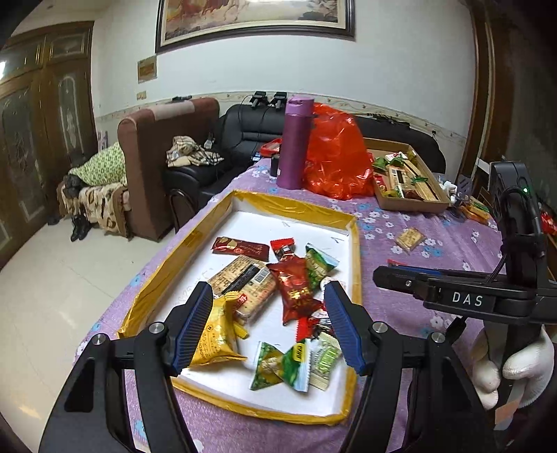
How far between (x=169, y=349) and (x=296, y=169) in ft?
1.517

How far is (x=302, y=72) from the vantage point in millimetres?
1389

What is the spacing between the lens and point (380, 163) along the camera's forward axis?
52.3cm

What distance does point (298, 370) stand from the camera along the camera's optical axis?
156 millimetres

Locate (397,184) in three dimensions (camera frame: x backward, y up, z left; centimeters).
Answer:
(-46.7, 11.2, -32.8)

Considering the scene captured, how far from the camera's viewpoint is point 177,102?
1240 mm

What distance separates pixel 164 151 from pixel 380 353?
146.6cm

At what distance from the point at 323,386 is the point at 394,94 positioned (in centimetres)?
193.5

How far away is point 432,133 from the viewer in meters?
1.309

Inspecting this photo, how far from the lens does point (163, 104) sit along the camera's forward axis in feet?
3.651

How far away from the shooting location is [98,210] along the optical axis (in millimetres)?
1371

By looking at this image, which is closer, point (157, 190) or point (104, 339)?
point (104, 339)

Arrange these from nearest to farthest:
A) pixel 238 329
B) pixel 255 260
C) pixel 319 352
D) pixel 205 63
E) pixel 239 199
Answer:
pixel 319 352, pixel 238 329, pixel 255 260, pixel 239 199, pixel 205 63

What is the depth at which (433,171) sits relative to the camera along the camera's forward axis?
1.284 metres

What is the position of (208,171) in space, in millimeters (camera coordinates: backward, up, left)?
(-1285, 364, 380)

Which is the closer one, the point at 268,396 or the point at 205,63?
the point at 268,396

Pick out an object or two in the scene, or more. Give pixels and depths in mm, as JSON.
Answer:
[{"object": "dark red packet", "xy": [294, 288], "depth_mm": 227}, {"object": "tan cracker packet", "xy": [411, 239], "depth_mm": 354}, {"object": "red plastic bag", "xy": [336, 153], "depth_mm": 455}, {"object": "purple bottle", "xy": [294, 143], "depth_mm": 449}]

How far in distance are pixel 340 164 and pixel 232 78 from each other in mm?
1663
